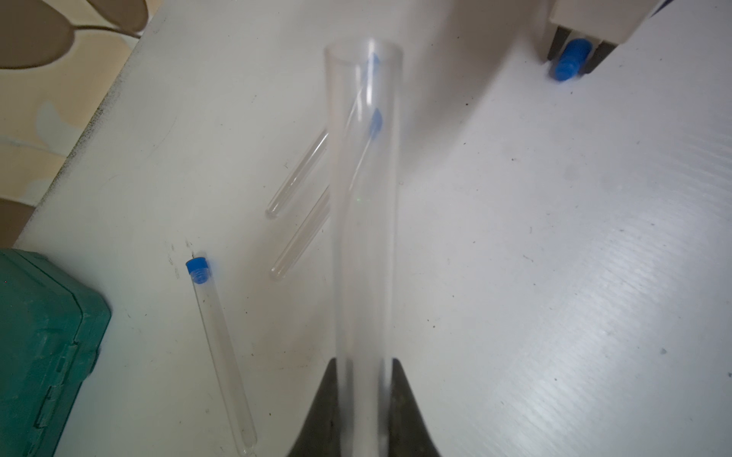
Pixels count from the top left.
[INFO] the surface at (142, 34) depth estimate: 35.8 cm.
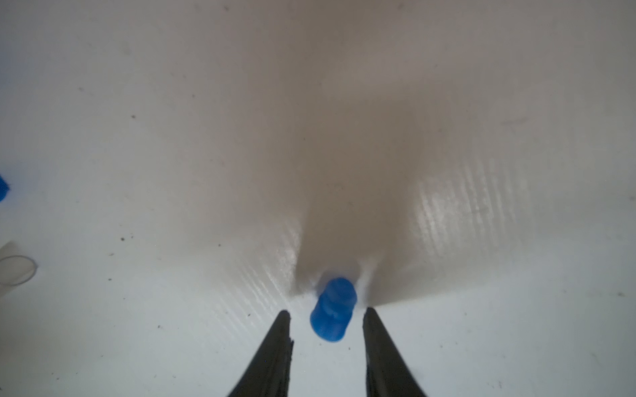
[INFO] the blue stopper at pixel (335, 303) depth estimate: 9.3 cm.
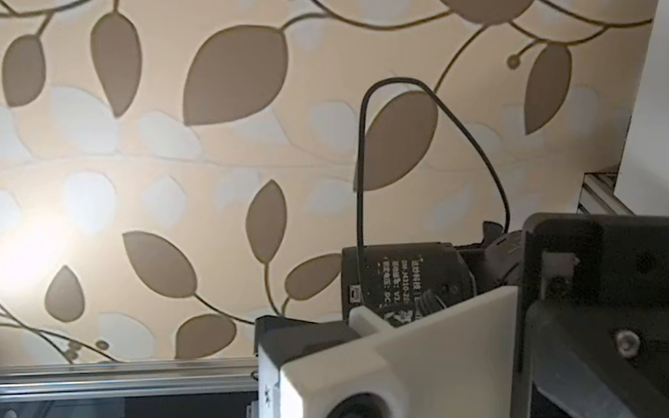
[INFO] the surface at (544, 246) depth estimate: 17.9 cm.
